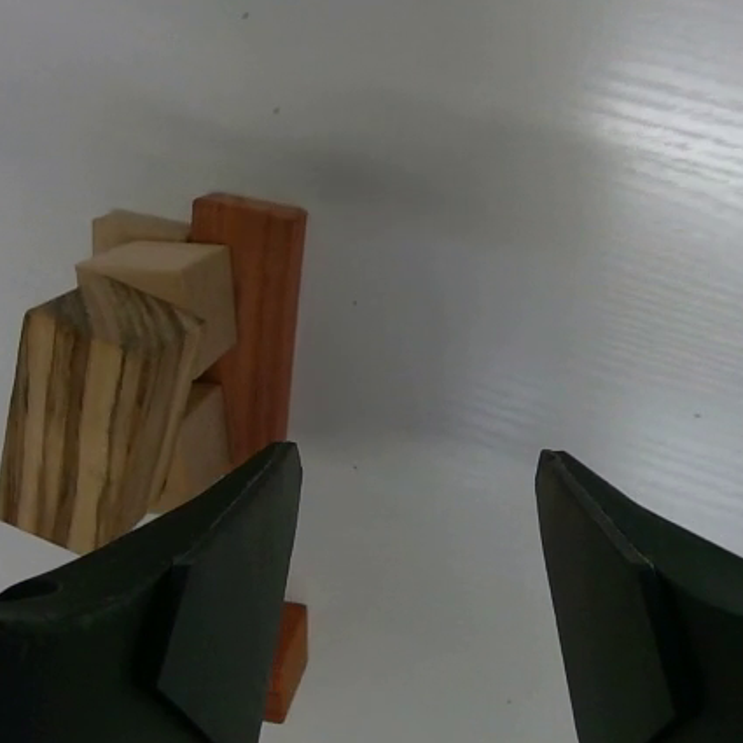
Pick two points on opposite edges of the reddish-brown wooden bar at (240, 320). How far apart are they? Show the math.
Actual size ≈ 7.9 cm
Edges: (229, 447), (251, 198)
Apparent size = √((251 - 229)² + (447 - 198)²) = 250 px
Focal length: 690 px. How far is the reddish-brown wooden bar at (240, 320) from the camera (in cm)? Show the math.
Distance = focal length × actual size / apparent size = 690 × 7.9 / 250 = 21.8 cm
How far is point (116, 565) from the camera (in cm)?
8.2
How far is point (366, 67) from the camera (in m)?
0.188
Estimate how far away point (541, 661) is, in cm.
25.7
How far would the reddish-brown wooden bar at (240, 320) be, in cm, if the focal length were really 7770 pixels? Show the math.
Distance = focal length × actual size / apparent size = 7770 × 7.9 / 250 = 245.5 cm
